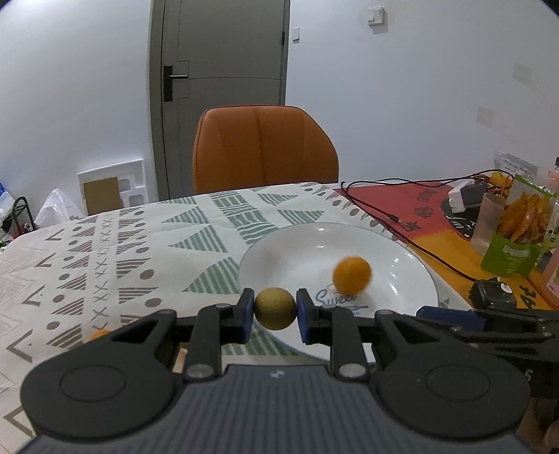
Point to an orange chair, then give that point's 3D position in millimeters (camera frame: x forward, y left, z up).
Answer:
[262, 150], at (789, 46, 260)

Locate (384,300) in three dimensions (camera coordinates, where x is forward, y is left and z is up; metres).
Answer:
(0.265, -0.119, -0.074)

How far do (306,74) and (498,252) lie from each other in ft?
4.75

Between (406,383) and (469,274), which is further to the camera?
(469,274)

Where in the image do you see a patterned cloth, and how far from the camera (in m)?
(115, 251), 0.312 m

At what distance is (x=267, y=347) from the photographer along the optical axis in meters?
0.22

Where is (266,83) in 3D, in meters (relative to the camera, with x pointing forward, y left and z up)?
(1.534, 0.069, 1.000)

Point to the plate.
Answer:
(412, 266)

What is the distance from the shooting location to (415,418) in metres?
0.04

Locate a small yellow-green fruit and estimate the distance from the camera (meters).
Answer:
[274,308], 0.128 meters

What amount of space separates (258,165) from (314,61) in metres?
0.94

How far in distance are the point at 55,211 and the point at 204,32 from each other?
1399 millimetres

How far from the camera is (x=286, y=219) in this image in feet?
1.38

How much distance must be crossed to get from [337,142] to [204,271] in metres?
1.17

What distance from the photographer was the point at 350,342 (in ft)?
0.24

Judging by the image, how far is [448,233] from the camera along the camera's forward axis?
0.43 m

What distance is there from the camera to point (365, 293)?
10.81 inches

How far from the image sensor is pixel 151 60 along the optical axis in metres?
1.16

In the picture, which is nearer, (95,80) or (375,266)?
(375,266)

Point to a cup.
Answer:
(487, 224)

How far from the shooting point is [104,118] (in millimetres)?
1207

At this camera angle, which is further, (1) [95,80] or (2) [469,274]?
(1) [95,80]
